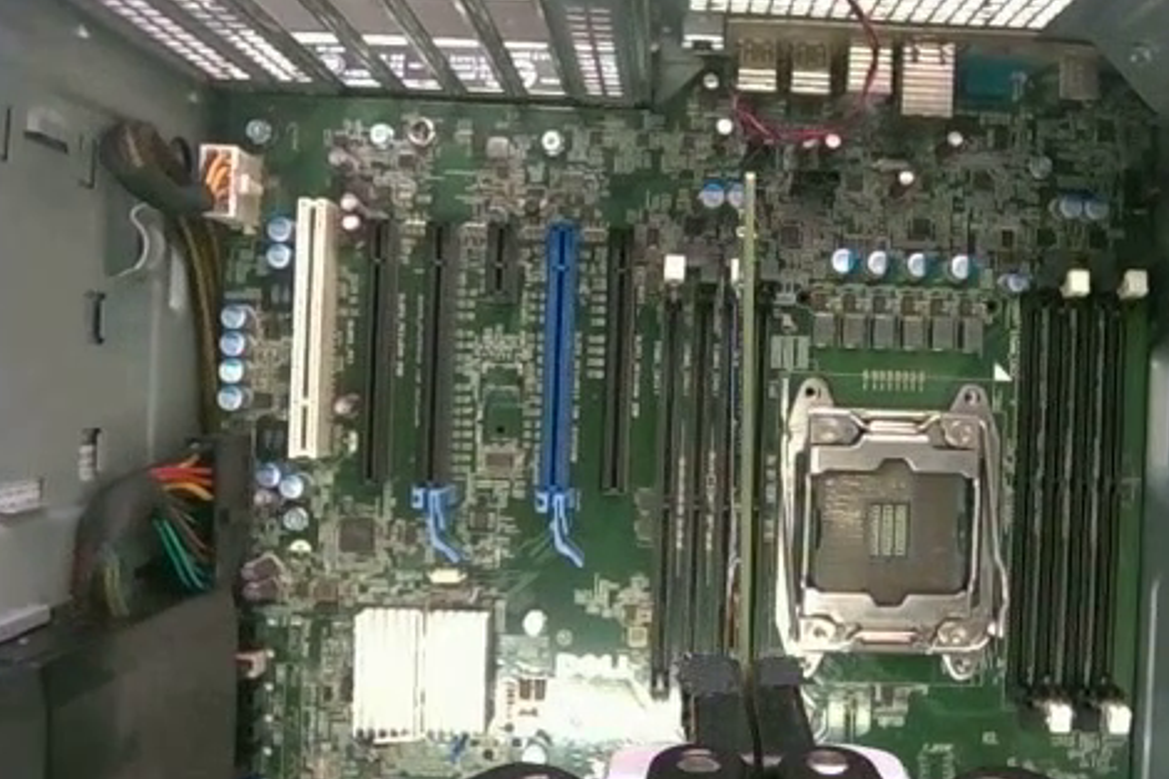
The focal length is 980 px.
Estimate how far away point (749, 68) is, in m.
0.324
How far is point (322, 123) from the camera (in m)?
0.334
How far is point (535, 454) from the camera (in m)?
0.337
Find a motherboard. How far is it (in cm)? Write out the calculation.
Location: (518, 329)
Opposite edges: (258, 479), (1142, 440)
Apparent size = √((1142 - 258)² + (479 - 440)²) = 885 px
Actual size ≈ 30.5 cm
Distance from the camera = focal length × actual size / apparent size = 980 × 30.5 / 885 = 33.8 cm
